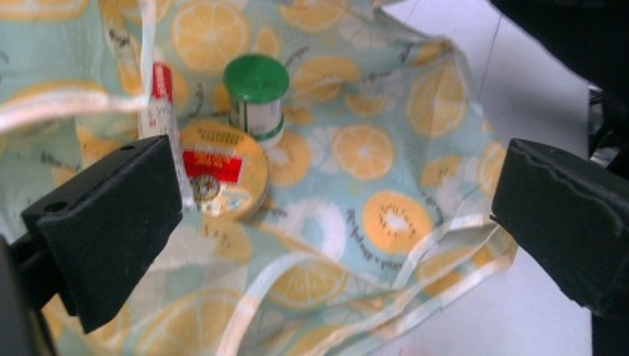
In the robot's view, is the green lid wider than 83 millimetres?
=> No
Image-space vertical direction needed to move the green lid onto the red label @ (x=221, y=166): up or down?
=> Down
